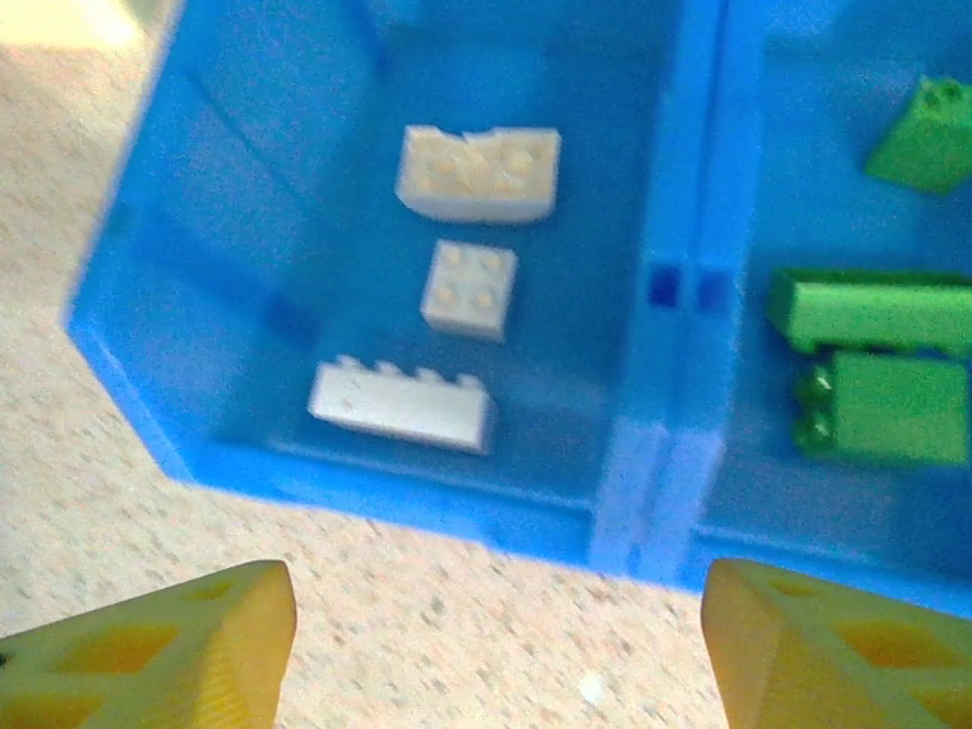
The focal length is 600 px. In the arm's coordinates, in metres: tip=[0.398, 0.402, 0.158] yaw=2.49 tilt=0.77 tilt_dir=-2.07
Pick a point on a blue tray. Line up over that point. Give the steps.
Blue tray: at (669, 381)
Spot straight below the gripper: (551, 569)
Gap right in the picture ~ 0.032 m
Gap up in the picture ~ 0.040 m
Picture right, in the arm's axes = (cos(yaw), sin(yaw)) = (cos(2.49), sin(2.49)) = (-0.795, 0.606)
Picture up, in the arm's axes = (-sin(yaw), cos(yaw)) = (-0.606, -0.795)
Move = gap right * picture right + gap up * picture up = 0.032 * (-0.795, 0.606) + 0.040 * (-0.606, -0.795) = (-0.050, -0.012) m
New position = tip + move = (0.398, 0.402) + (-0.050, -0.012) = (0.348, 0.390) m
Distance to move = sqrt((-0.050)**2 + (-0.012)**2) = 0.051 m
Lined up already (within 0.02 m)? 0.051 >= 0.02, so no
